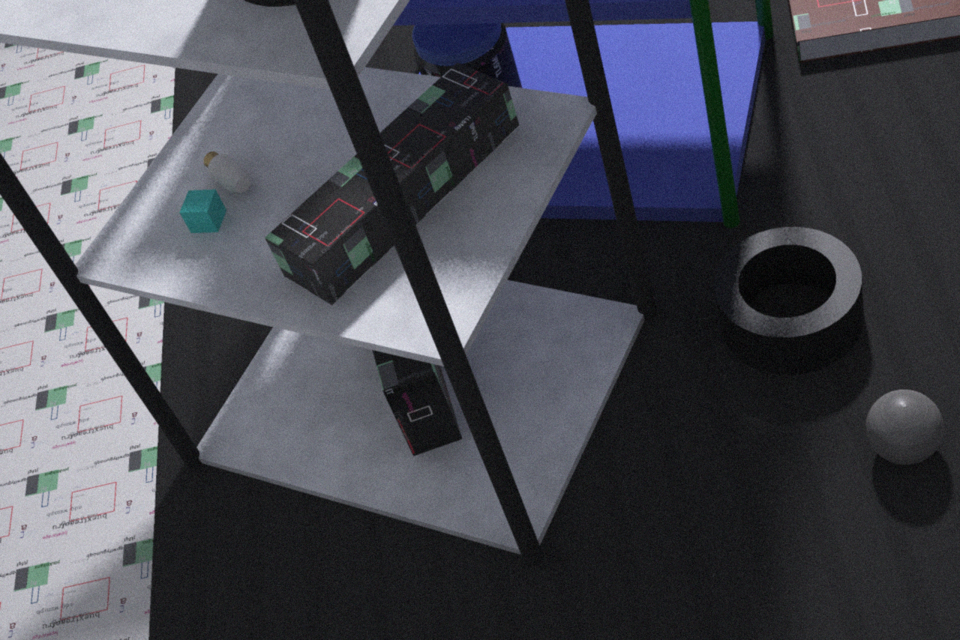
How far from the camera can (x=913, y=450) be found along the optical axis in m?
1.04

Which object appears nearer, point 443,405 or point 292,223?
point 292,223

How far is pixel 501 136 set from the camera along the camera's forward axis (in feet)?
3.37

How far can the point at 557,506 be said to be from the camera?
1118 millimetres

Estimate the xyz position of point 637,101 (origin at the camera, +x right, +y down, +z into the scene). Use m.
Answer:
(0.148, -0.205, 1.362)

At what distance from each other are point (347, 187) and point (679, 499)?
0.35m

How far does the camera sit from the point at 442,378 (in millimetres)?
1192

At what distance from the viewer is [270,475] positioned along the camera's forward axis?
3.916 ft

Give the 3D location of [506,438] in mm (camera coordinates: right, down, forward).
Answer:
(21, 95, 1162)

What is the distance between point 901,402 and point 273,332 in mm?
550

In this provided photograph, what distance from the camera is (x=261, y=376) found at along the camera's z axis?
1.26 m

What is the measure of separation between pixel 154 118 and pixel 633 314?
1759mm

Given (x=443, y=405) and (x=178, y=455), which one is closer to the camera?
(x=443, y=405)

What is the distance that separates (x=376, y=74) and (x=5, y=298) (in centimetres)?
161.1

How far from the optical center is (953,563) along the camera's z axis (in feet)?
3.33

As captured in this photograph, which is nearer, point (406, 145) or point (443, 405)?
point (406, 145)

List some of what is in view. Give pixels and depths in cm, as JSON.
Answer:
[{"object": "ball", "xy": [904, 427], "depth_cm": 103.4}]

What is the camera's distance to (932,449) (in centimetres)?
104.3
